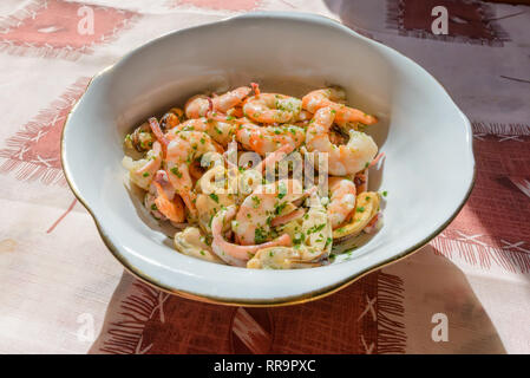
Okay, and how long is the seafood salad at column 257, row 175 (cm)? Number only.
14
